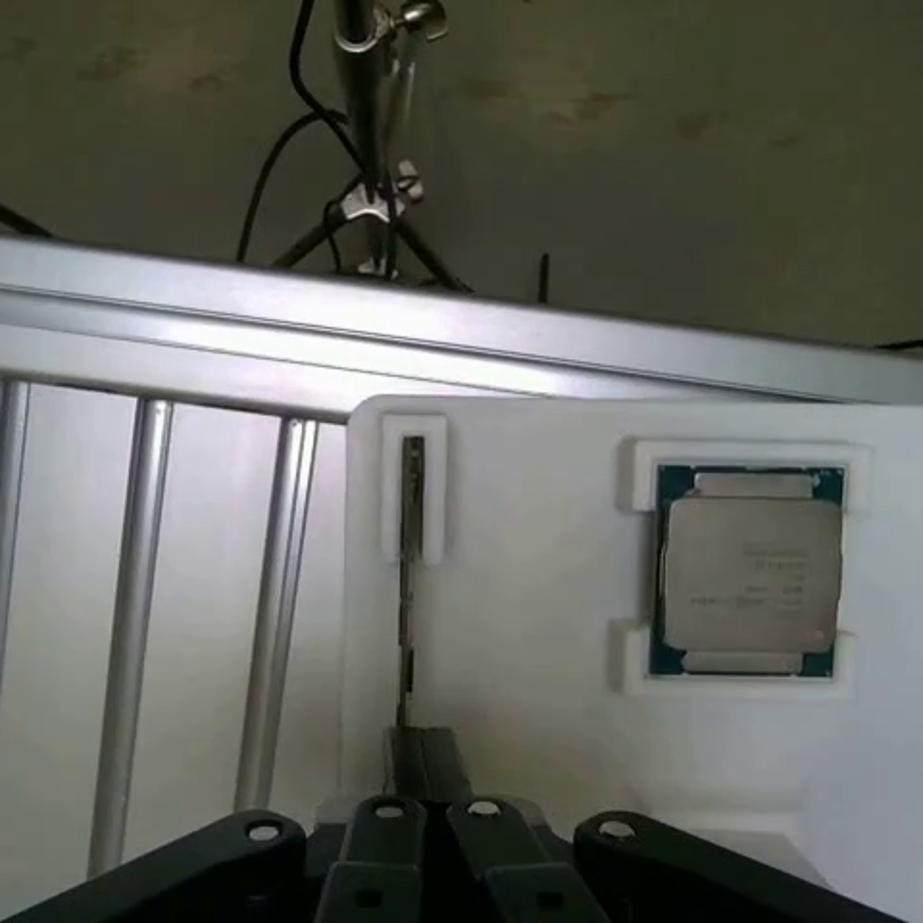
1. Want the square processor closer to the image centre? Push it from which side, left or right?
right
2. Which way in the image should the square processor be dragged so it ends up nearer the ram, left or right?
left
